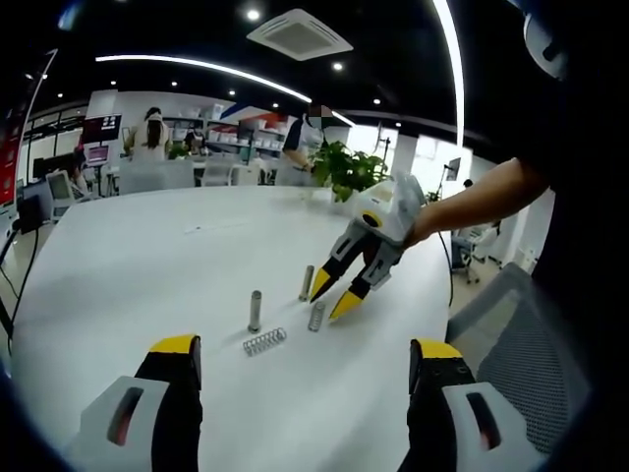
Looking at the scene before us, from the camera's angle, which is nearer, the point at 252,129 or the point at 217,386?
the point at 217,386

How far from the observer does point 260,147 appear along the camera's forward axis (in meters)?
4.600

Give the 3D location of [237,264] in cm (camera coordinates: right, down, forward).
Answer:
(-13.8, 3.6, 37.1)

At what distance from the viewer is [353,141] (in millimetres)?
5145

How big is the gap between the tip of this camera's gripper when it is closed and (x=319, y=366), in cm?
11.6

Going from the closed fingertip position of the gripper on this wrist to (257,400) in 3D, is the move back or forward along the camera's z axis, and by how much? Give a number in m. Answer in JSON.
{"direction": "forward", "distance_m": 0.033}

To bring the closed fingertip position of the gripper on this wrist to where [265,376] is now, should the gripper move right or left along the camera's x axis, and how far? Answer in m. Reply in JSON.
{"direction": "left", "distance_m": 0.050}

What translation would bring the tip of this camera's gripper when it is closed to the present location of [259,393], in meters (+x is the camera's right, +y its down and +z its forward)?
(-0.052, 0.083, 0.041)

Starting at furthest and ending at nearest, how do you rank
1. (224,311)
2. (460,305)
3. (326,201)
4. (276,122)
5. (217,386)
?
(276,122) → (460,305) → (326,201) → (224,311) → (217,386)

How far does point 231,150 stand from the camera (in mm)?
4336

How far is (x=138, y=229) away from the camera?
405mm

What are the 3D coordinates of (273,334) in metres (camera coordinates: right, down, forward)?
(-0.045, 0.107, 0.229)

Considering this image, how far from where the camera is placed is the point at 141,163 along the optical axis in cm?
74.8

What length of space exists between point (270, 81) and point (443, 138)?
4285 millimetres

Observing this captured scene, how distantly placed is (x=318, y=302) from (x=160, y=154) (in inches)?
90.73

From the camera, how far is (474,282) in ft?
8.199

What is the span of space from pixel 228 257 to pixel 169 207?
0.433 meters

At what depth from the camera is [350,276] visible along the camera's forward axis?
0.407 metres

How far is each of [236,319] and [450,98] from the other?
456.4cm

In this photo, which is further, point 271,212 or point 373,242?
point 271,212

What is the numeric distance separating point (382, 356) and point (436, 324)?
0.143 m

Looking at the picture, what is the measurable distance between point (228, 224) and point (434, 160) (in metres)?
5.284

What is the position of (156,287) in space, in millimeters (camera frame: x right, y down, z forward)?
(-237, 66, 251)

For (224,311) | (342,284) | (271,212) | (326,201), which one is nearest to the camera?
(224,311)

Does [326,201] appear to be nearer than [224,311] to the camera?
No

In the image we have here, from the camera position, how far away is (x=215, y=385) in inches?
5.92

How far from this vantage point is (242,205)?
776mm
